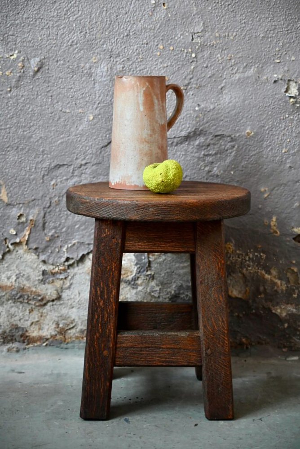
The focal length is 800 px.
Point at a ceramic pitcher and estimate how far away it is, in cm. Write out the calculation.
Position in the image: (139, 128)
Edges: (125, 189), (151, 77)
Apparent span = sqrt((151 - 125)^2 + (189 - 77)^2) = 115 px
Physical span: about 21.1 cm
Depth = focal length * physical span / apparent span = 800 * 21.1 / 115 = 146.8 cm
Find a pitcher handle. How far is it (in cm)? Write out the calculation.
Position in the image: (177, 105)
Edges: (168, 130), (177, 84)
Apparent span = sqrt((177 - 168)^2 + (130 - 84)^2) = 47 px
Physical span: about 9.0 cm
Depth = focal length * physical span / apparent span = 800 * 9.0 / 47 = 153.2 cm
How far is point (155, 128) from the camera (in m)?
1.462
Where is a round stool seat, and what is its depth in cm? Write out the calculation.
Position in the image: (159, 204)
Edges: (66, 202), (249, 202)
Apparent span = 249 - 66 = 183 px
Physical span: about 31.1 cm
Depth = focal length * physical span / apparent span = 800 * 31.1 / 183 = 136.0 cm
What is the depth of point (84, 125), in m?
1.689
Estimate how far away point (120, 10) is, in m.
1.651
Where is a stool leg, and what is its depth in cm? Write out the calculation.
Position in the image: (102, 320)
Edges: (94, 418), (108, 220)
Apparent span = sqrt((108 - 94)^2 + (418 - 220)^2) = 198 px
Physical span: about 35.1 cm
Depth = focal length * physical span / apparent span = 800 * 35.1 / 198 = 141.8 cm
